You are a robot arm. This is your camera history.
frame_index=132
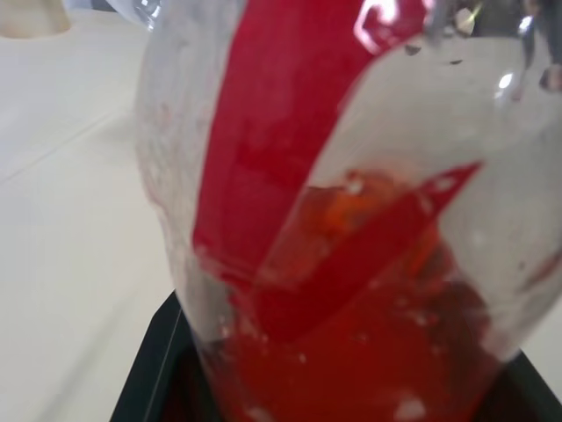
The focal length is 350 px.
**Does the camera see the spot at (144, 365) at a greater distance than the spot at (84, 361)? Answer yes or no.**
No

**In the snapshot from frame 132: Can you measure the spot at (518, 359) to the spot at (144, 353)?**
Approximately 74 mm

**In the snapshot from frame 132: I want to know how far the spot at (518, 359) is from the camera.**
Approximately 70 mm

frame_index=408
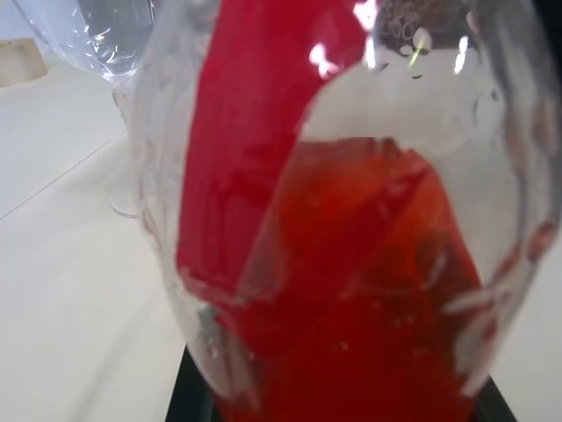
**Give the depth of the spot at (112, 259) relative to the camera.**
Approximately 213 mm

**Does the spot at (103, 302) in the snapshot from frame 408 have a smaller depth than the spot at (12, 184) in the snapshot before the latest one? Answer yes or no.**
Yes

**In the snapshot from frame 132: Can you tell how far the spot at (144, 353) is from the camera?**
Approximately 64 mm

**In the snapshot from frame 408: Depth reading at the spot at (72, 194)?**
Approximately 281 mm

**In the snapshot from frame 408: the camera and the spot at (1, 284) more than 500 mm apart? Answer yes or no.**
No

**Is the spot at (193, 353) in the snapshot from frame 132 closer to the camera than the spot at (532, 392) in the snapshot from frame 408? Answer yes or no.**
Yes

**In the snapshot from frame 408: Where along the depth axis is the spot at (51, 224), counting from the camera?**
Approximately 249 mm

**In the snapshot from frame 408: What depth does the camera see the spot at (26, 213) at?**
Approximately 263 mm

